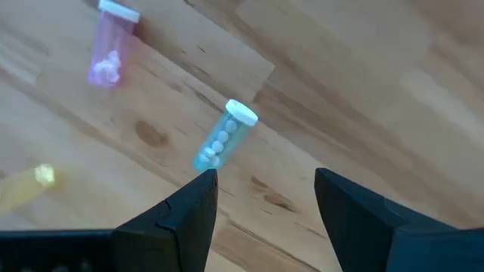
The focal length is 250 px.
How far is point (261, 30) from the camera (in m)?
0.19
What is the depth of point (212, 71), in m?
0.20
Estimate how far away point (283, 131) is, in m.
0.21
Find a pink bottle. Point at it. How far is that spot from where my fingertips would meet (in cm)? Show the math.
Where the fingertips would meet: at (270, 177), depth ≈ 10.9 cm
Pink bottle: at (119, 18), depth ≈ 18.6 cm
Forward = object depth − fingertip depth = 18.6 − 10.9 = 7.7 cm
Right of the fingertips ≈ -10.8 cm
Down from the fingertips ≈ -10.9 cm
Distance = √(forward² + right² + down²) = √(7.7² + (-10.8)² + (-10.9)²) = 17.2 cm
